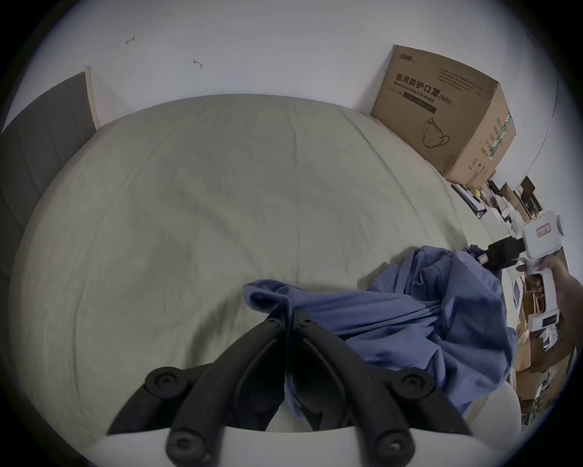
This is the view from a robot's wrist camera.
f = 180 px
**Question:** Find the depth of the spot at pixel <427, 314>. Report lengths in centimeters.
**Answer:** Approximately 14.5 cm.

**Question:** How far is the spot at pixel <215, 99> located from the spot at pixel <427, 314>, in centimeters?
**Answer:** About 84.3 cm apart.

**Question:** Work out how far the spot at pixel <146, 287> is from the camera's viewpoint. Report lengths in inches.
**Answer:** That's 4.9 in.

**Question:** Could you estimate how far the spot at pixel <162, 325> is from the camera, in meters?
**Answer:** I'd estimate 0.111 m.

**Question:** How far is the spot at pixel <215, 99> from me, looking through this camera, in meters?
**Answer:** About 0.512 m.

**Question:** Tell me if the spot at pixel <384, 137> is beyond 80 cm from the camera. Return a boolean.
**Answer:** False

